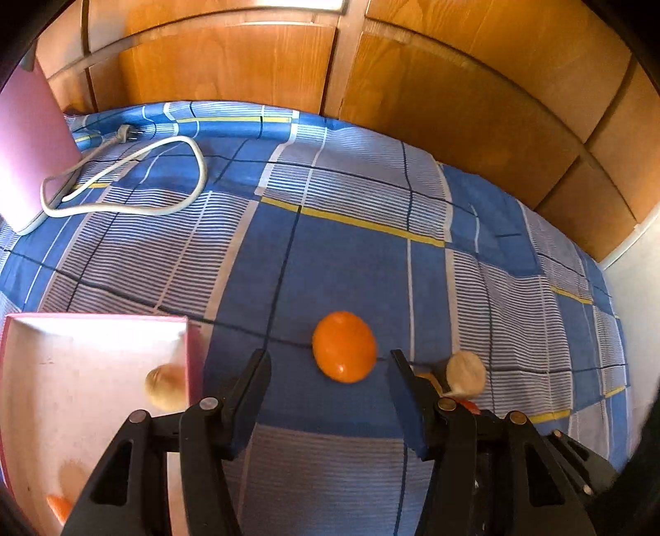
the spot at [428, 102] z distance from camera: 225mm
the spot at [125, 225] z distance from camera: 162mm
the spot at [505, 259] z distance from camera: 225mm
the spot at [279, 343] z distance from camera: 146mm
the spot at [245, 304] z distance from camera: 151mm
